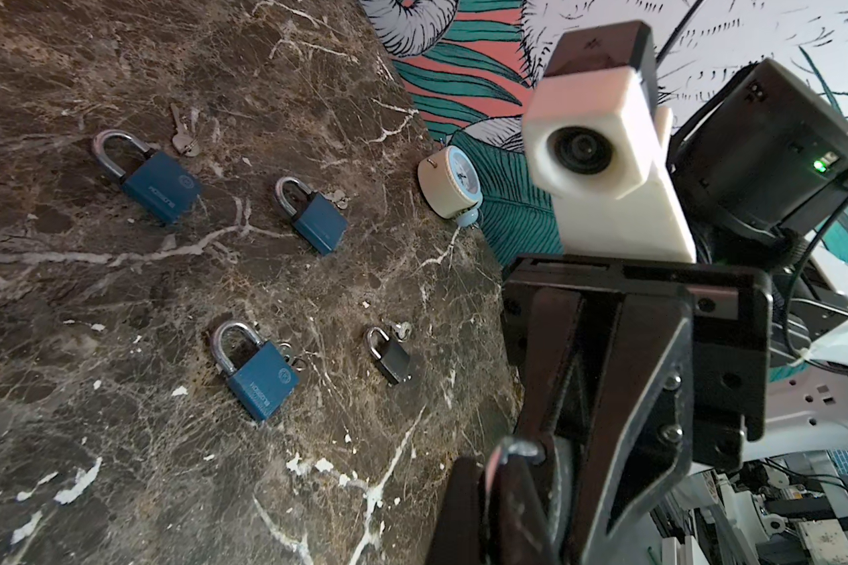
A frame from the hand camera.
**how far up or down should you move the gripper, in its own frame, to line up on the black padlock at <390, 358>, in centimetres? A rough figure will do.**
20 centimetres down

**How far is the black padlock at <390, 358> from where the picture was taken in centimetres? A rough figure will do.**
approximately 42 centimetres

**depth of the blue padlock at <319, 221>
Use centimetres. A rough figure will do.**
approximately 41 centimetres

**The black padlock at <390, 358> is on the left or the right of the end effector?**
left

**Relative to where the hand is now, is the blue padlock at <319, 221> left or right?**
left

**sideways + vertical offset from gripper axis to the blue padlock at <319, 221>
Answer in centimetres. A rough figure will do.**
15 centimetres left; 9 centimetres down

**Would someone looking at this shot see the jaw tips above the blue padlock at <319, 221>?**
no

